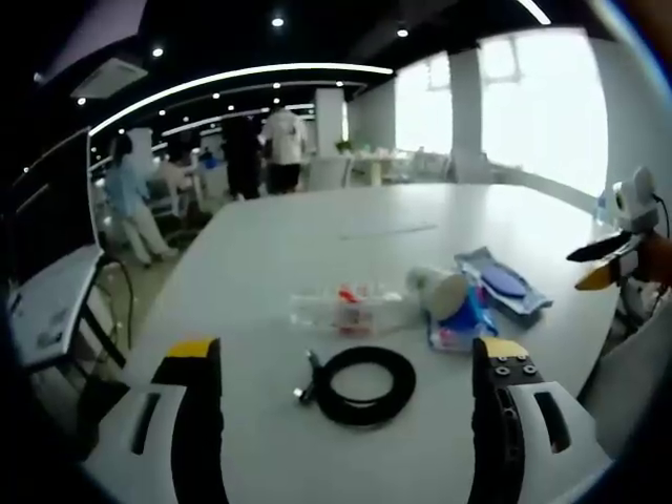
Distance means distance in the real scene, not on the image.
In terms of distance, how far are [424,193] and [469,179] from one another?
2.265 feet

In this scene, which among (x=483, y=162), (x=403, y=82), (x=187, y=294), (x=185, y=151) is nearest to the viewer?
(x=187, y=294)

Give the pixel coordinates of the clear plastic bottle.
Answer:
(341,311)

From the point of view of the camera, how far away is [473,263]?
408 millimetres

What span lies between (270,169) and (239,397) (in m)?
2.617

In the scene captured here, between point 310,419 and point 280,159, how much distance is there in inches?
102.81

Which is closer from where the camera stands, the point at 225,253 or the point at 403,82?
the point at 225,253

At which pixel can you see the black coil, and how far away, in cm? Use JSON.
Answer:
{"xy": [362, 384], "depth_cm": 20.9}

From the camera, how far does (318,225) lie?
25.94 inches

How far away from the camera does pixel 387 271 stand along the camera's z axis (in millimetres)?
418

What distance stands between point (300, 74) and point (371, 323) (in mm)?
5487

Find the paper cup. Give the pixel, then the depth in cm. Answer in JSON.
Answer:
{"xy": [441, 293], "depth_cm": 26.3}

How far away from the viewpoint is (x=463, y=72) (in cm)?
207.5

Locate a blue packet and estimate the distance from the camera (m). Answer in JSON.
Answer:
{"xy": [462, 320], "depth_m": 0.253}

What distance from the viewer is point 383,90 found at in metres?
4.168

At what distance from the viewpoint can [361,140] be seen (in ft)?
18.961

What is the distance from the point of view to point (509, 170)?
6.279 feet

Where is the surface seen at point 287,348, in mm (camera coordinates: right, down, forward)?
(-75, 131, 259)

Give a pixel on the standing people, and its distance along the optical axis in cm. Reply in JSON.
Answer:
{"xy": [281, 147], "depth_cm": 233.9}

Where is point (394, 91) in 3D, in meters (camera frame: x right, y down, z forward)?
(1.046, -3.285, 3.843)

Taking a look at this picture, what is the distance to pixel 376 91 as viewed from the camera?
444.3 centimetres

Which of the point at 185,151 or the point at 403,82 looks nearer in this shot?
the point at 185,151
